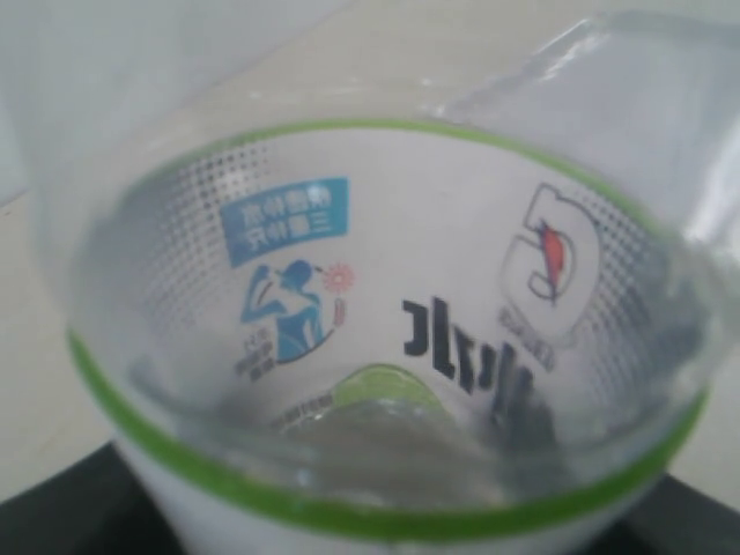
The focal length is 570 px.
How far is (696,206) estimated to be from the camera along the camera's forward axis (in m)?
0.262

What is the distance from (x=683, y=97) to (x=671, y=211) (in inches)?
3.90

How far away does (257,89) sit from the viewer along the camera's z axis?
441 mm

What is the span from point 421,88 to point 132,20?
202mm

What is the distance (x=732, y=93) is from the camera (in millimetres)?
318

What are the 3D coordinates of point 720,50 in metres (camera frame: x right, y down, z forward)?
(0.217, -0.124, 0.353)

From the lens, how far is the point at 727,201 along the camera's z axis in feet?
0.848

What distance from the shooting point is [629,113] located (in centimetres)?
32.3

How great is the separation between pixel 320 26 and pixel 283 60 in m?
0.065

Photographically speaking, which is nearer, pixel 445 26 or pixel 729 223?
pixel 729 223

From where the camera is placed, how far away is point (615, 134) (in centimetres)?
31.1

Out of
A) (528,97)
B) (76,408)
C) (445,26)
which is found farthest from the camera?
(445,26)

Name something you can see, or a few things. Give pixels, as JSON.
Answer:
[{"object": "bottle", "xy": [382, 312]}]

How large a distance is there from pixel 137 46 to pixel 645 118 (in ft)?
1.091

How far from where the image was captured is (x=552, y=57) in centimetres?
38.7

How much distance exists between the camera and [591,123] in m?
0.324

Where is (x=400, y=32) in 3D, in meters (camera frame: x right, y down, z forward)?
(0.026, -0.177, 0.463)

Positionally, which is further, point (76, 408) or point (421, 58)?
point (421, 58)
